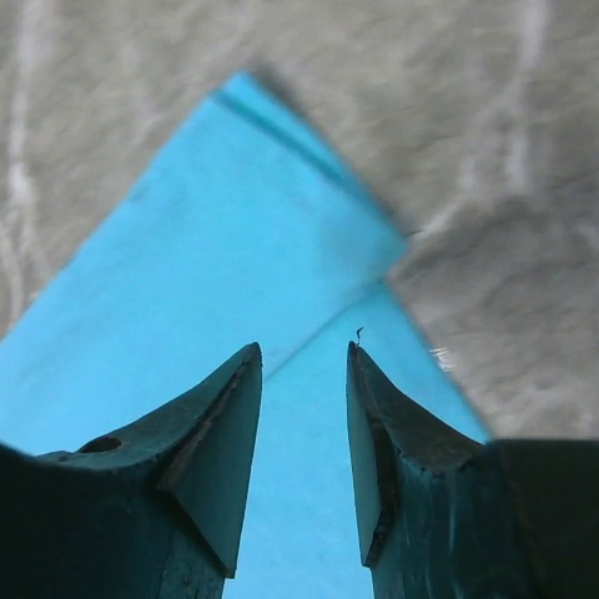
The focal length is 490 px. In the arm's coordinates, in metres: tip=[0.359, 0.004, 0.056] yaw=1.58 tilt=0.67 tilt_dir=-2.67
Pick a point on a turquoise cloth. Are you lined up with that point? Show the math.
Turquoise cloth: pixel (247, 237)
Going straight down, the gripper lands at: (346, 313)
Offset right in the image ≈ -0.040 m
Offset up in the image ≈ 0.028 m
Image right, in the arm's axes = (cos(yaw), sin(yaw)) = (cos(1.58), sin(1.58)) = (-0.009, 1.000)
Image up, in the arm's axes = (-sin(yaw), cos(yaw)) = (-1.000, -0.009)
Move = offset right × image right + offset up × image up = -0.040 × (-0.009, 1.000) + 0.028 × (-1.000, -0.009) = (-0.028, -0.040) m
New position = tip + move = (0.359, 0.004) + (-0.028, -0.040) = (0.331, -0.036) m
Length of the move = √((-0.028)² + (-0.040)²) = 0.049 m
Lined up (within 0.02 m)? 0.049 ≥ 0.02, so no
